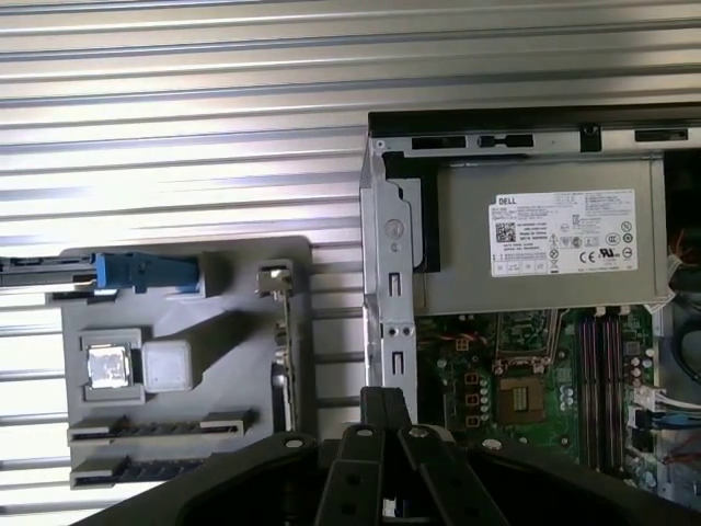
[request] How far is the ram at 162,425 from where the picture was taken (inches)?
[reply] 14.5 in
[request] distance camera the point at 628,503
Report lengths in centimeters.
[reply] 8.2 cm
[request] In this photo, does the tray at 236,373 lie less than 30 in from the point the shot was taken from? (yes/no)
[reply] yes
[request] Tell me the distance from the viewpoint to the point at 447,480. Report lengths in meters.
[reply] 0.089 m
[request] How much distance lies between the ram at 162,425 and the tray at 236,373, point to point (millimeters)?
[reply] 78 mm
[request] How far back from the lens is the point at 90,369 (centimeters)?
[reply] 36.1 cm
